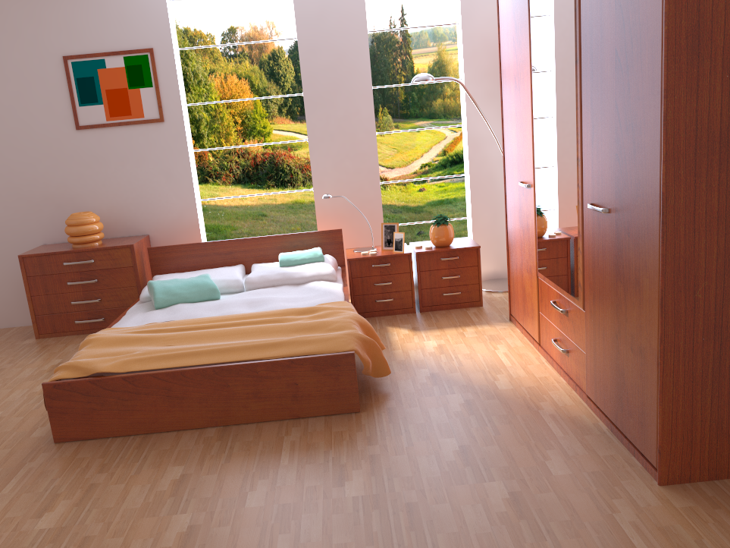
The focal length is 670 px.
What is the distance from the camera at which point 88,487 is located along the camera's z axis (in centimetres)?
267

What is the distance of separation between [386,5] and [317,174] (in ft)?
8.49

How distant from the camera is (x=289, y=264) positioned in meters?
4.59

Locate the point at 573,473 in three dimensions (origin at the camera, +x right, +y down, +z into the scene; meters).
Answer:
(0.76, 0.73, 2.46)

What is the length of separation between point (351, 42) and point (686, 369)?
3.51 m

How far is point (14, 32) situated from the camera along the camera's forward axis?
15.6ft

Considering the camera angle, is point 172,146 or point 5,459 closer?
point 5,459

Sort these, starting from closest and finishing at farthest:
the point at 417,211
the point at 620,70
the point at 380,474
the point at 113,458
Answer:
the point at 620,70
the point at 380,474
the point at 113,458
the point at 417,211

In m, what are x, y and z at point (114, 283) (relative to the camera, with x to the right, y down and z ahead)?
(-1.78, 0.07, 4.78)

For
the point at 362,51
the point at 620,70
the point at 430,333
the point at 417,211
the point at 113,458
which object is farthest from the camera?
the point at 417,211

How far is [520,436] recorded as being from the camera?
2.77 m

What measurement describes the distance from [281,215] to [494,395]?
447cm

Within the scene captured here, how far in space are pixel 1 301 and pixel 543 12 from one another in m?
4.41

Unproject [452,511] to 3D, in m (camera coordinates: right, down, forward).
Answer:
(0.30, 0.81, 2.29)

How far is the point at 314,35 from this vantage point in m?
4.86

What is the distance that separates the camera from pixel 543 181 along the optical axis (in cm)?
330

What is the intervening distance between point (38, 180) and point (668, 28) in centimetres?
447

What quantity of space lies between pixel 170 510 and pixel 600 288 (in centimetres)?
187

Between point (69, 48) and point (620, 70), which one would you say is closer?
point (620, 70)

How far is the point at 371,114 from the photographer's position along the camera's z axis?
16.4 ft

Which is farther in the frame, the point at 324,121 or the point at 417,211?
the point at 417,211

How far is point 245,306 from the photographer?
401 cm

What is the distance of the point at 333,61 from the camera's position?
4.91 meters
